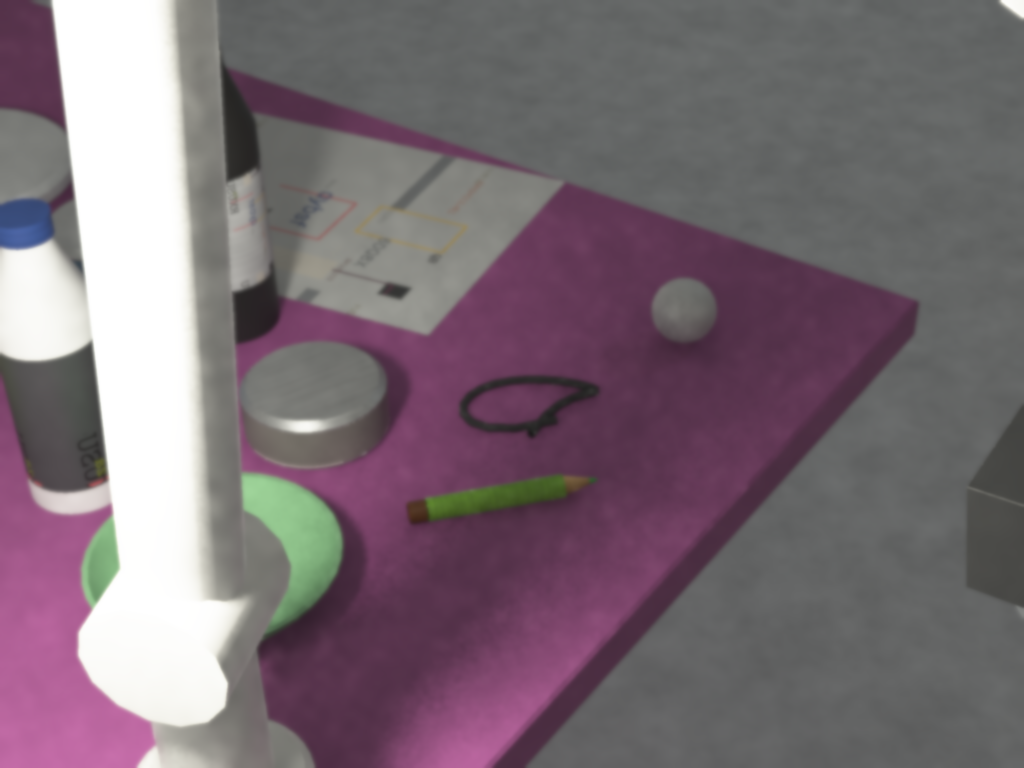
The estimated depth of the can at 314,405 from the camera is 93.6 centimetres.
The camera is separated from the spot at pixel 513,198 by 118.2 centimetres.
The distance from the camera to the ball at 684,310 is 101.0 centimetres.
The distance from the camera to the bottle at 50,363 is 85.9 centimetres.
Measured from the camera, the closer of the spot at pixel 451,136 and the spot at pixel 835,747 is the spot at pixel 835,747.
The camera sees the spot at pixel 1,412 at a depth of 99.5 centimetres.
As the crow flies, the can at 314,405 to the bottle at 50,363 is 15.1 centimetres.
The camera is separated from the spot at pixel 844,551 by 200.2 centimetres.
